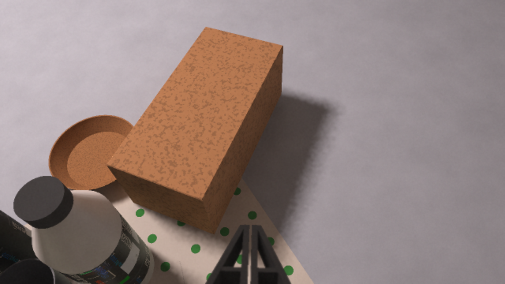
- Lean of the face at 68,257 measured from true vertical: 27 deg
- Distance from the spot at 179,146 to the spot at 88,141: 161 millimeters
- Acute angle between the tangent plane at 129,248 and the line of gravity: 0 deg
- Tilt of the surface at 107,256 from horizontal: 90 deg
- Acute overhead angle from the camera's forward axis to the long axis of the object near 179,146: 25 deg
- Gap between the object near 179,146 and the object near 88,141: 15 millimeters
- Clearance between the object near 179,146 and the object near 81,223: 33 millimeters
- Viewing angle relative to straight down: 34 deg
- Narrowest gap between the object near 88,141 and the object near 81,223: 55 millimeters
